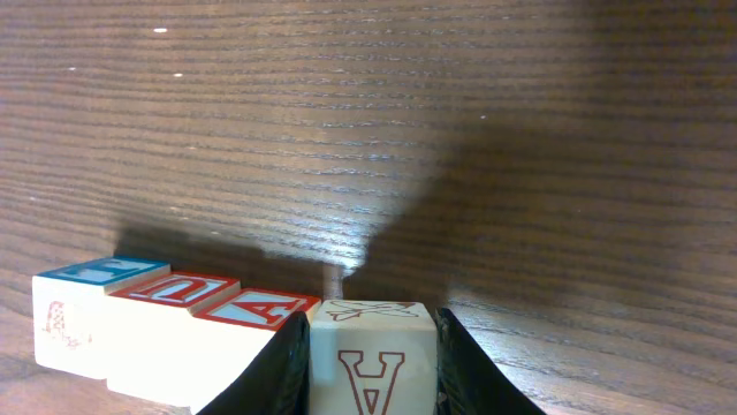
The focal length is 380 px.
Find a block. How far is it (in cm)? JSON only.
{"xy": [372, 336], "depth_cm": 8.1}
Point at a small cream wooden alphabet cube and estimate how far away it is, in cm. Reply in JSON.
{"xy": [152, 309], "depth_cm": 10.8}
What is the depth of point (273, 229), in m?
0.129
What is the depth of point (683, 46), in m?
0.095
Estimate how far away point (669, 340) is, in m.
0.101
